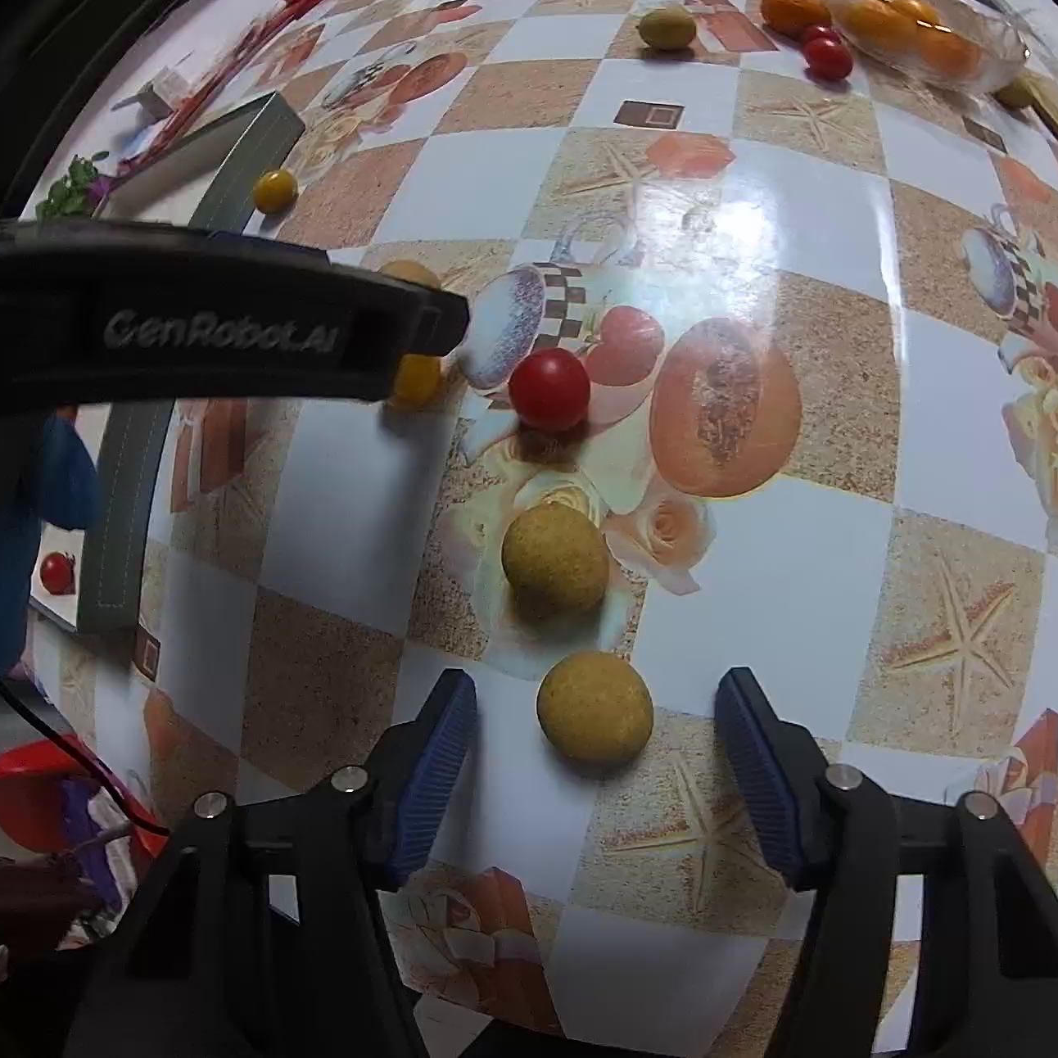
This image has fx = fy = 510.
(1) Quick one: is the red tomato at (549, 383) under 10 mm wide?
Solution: no
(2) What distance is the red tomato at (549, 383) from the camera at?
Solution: 0.120 m
